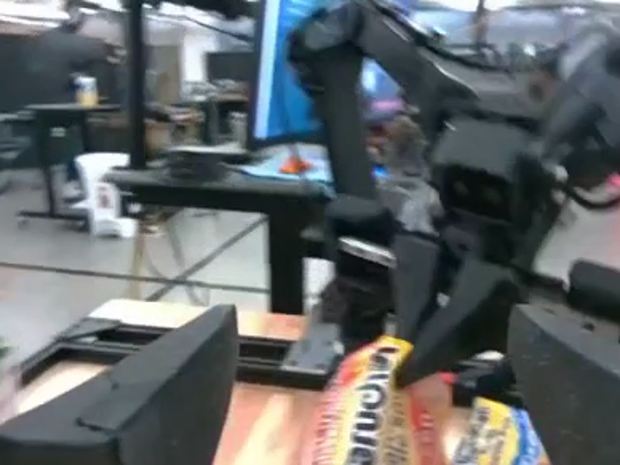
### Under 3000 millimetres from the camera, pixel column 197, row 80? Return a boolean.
False

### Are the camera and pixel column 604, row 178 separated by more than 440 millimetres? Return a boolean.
False

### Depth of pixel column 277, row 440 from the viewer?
492 millimetres

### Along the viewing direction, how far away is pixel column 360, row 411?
231 millimetres

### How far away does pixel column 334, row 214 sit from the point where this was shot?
332 millimetres

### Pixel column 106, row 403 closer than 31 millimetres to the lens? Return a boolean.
False

